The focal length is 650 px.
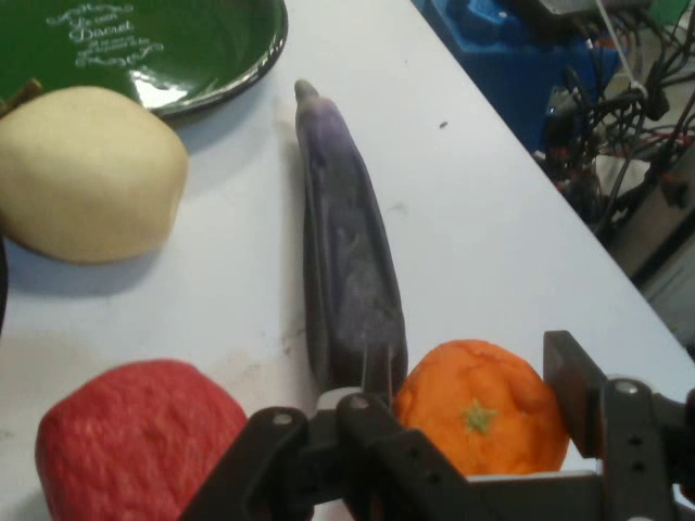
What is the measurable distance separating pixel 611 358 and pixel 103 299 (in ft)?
0.811

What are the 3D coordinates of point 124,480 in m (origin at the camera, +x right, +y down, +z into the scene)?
(-0.061, 0.061, 0.182)

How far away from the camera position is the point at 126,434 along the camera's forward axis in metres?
0.189

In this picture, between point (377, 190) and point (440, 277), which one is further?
point (377, 190)

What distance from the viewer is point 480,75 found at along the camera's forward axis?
99.5cm

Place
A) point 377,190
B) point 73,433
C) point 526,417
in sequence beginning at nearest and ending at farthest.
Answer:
point 526,417 < point 73,433 < point 377,190

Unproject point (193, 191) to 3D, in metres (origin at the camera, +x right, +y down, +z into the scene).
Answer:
(-0.081, -0.036, 0.347)

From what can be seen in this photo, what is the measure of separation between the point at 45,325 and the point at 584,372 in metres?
0.224

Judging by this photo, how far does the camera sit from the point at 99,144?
0.269 meters

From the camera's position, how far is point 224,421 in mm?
201

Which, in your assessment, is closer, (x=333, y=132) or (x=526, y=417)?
(x=526, y=417)

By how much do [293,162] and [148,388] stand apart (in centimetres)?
20.2

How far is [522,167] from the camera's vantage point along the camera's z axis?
0.417 meters

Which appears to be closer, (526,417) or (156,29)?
(526,417)

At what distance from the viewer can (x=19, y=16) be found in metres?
0.406

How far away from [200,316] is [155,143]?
0.079 metres

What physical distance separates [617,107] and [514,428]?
60.4 centimetres

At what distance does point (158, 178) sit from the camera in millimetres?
281

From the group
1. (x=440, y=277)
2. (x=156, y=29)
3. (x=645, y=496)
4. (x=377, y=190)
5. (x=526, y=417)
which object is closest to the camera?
(x=645, y=496)

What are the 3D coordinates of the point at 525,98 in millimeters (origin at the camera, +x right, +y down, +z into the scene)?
(283, -258, 1055)

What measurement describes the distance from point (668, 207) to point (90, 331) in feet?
1.762

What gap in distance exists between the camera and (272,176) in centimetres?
36.6

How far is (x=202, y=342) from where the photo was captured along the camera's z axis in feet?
0.957
